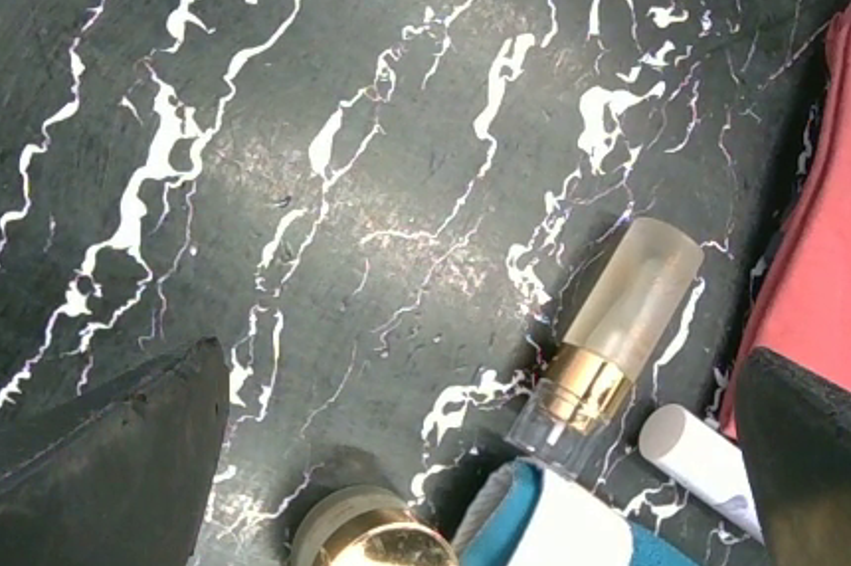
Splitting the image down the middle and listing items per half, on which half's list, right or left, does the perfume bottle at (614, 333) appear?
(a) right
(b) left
a
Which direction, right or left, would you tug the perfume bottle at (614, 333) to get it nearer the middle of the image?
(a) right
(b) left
b
